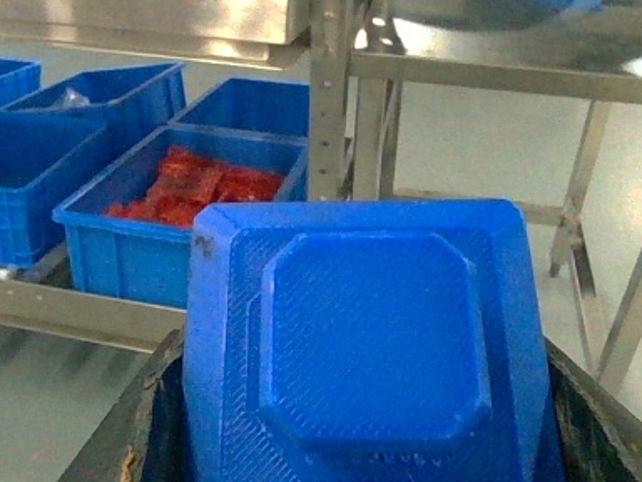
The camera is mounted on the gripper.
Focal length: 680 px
**Could you estimate how far pixel (239, 400) is from the camera? Give it in mm.**
73

**distance pixel (315, 168) and pixel (303, 178)
Give it in mm.**
239

**Need depth of pixel (315, 168) from the camera. Give it in mm.**
1063

**So how far away from us is pixel (59, 121) in this picture? Give it in mm.**
1495

**Where along the depth axis is pixel (303, 178), counting from the camera? Give it in mm.**
1300

**How much distance separates the camera from pixel (154, 410)? Give it in mm.**
69

